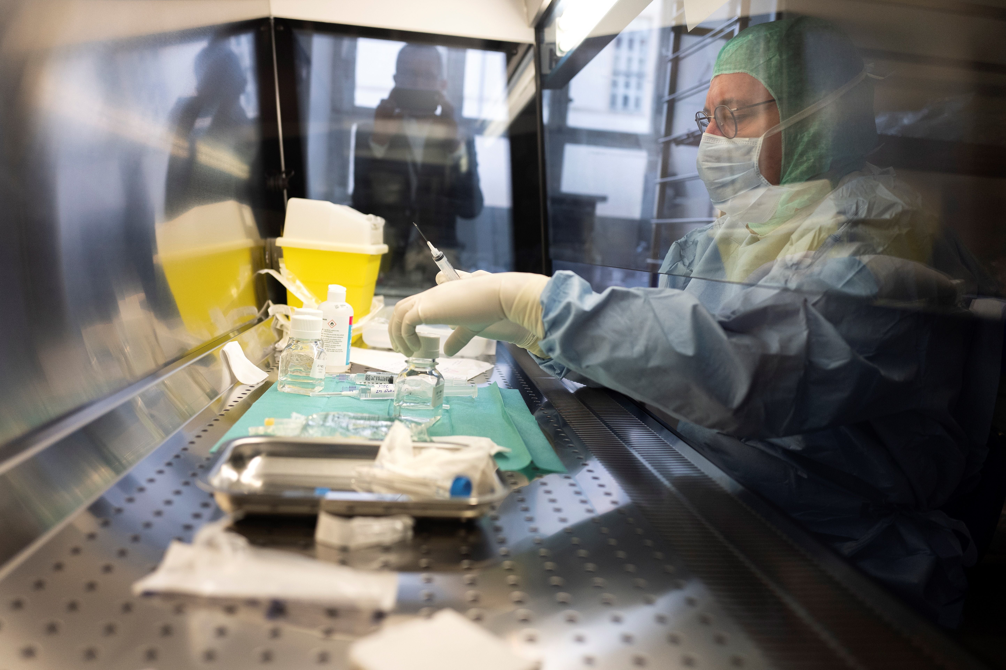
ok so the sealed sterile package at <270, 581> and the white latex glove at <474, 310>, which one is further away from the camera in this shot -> The white latex glove.
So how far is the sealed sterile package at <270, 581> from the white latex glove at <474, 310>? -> 0.43 metres.
